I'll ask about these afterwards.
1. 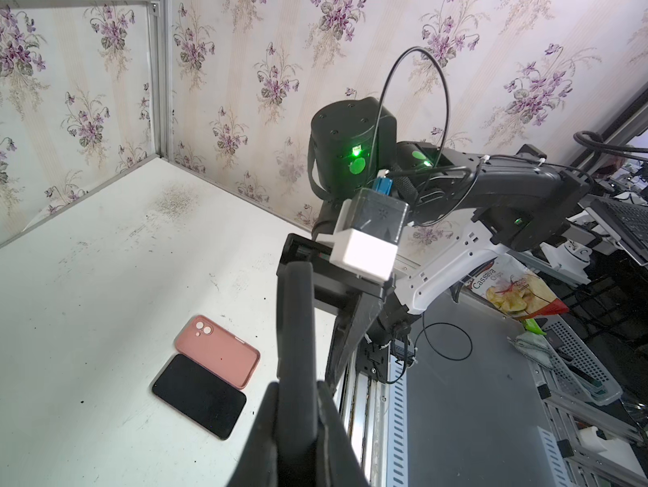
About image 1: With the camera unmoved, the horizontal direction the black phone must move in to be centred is right.
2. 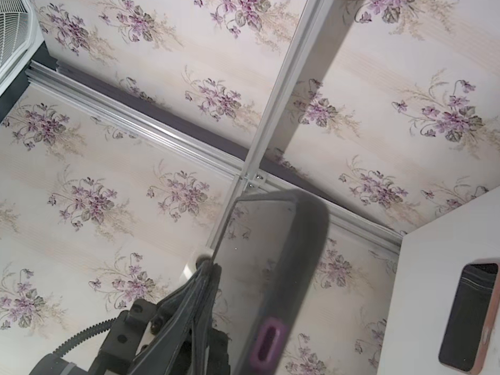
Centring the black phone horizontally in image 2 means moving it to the left.
